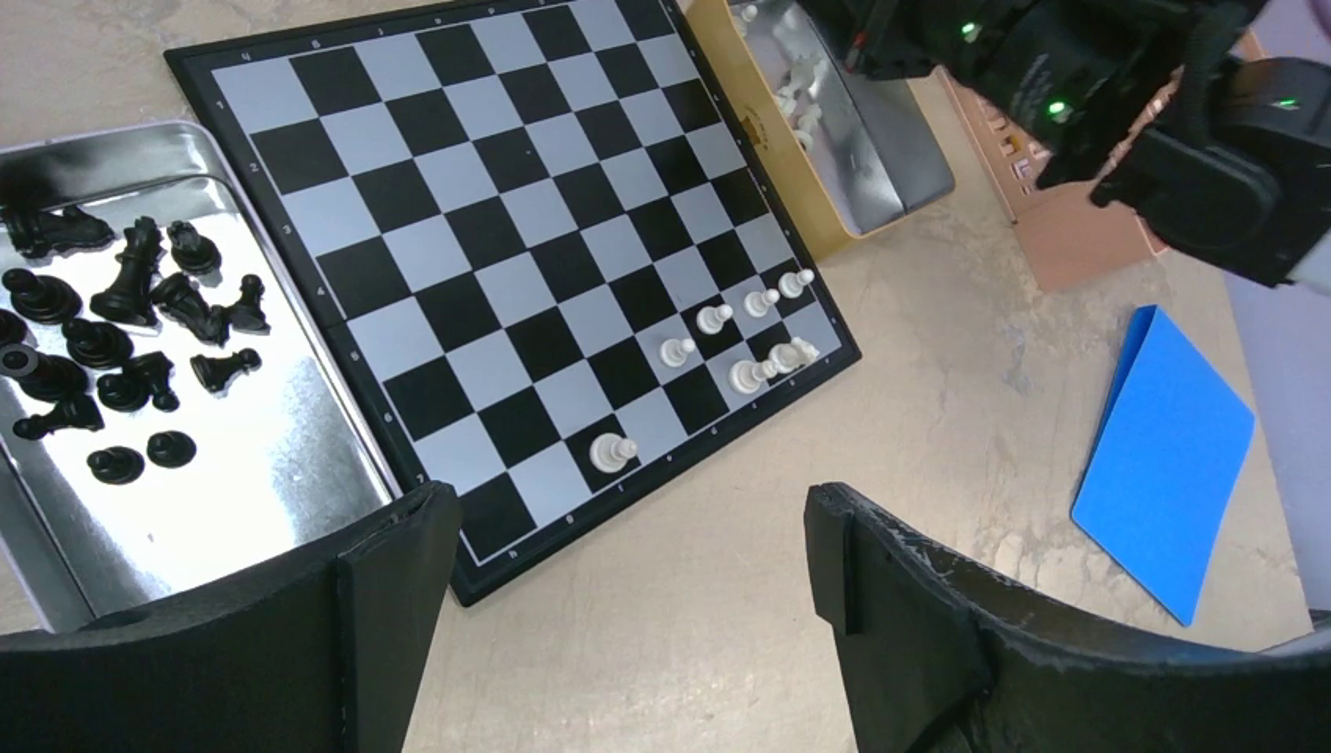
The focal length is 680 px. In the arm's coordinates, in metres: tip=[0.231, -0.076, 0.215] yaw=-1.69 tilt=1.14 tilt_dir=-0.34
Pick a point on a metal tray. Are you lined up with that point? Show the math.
Metal tray: at (113, 545)
Spot straight below the gripper: (484, 530)
Offset right in the image: about -0.142 m
Offset up in the image: about -0.008 m
Image right, in the arm's axes = (cos(yaw), sin(yaw)) = (cos(-1.69), sin(-1.69)) = (-0.119, -0.993)
Image up, in the arm's axes = (-sin(yaw), cos(yaw)) = (0.993, -0.119)
Move = offset right * image right + offset up * image up = -0.142 * (-0.119, -0.993) + (-0.008) * (0.993, -0.119) = (0.009, 0.142) m
Target = tip + move = (0.231, -0.076) + (0.009, 0.142) = (0.240, 0.066) m
Length of the move = sqrt(0.009^2 + 0.142^2) = 0.142 m
Lined up (within 0.02 m)? 0.142 >= 0.02, so no
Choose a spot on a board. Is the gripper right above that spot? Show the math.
Board: at (487, 149)
Spot straight below the gripper: (484, 530)
Offset right in the image: about -0.014 m
Offset up in the image: about 0.194 m
Image right, in the arm's axes = (cos(yaw), sin(yaw)) = (cos(-1.69), sin(-1.69)) = (-0.119, -0.993)
Image up, in the arm's axes = (-sin(yaw), cos(yaw)) = (0.993, -0.119)
Move = offset right * image right + offset up * image up = -0.014 * (-0.119, -0.993) + 0.194 * (0.993, -0.119) = (0.194, -0.009) m
Target = tip + move = (0.231, -0.076) + (0.194, -0.009) = (0.425, -0.085) m
Length of the move = sqrt(0.194^2 + (-0.009)^2) = 0.194 m
Lined up (within 0.02 m)? 0.194 >= 0.02, so no
